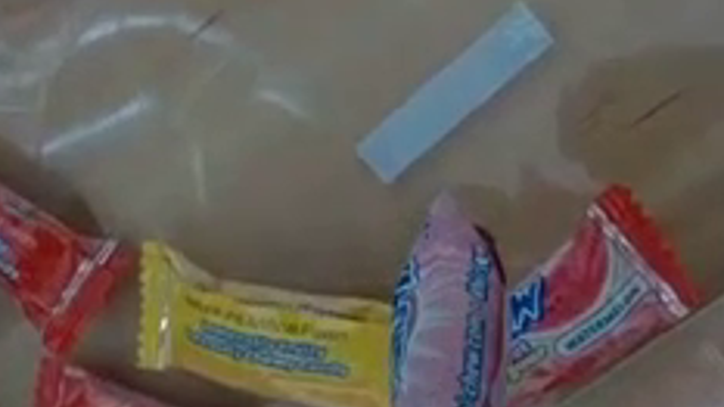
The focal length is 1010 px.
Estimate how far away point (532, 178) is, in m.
0.178
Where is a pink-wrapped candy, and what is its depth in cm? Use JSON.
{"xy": [452, 278], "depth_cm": 11.6}
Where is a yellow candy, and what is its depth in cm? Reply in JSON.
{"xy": [287, 346], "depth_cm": 18.0}
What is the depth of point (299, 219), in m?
0.192
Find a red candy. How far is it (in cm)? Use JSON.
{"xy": [60, 268], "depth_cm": 19.5}
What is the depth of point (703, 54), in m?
0.166
